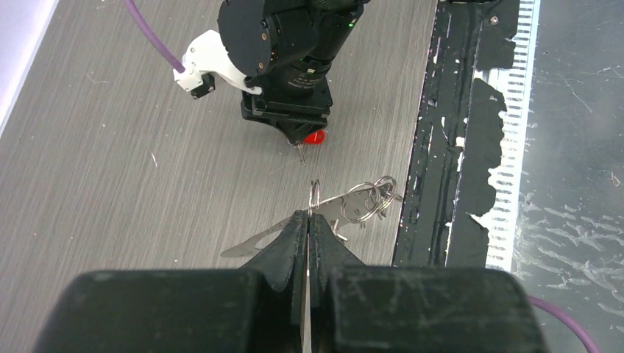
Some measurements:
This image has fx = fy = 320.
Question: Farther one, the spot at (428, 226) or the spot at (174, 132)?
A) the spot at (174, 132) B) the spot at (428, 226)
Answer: A

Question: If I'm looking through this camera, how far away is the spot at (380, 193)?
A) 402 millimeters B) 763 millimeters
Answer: A

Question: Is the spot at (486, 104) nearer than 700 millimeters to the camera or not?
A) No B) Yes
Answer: B

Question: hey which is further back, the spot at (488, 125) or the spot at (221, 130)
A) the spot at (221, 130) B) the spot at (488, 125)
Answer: A

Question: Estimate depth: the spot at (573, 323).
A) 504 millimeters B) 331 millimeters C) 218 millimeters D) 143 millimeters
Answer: B

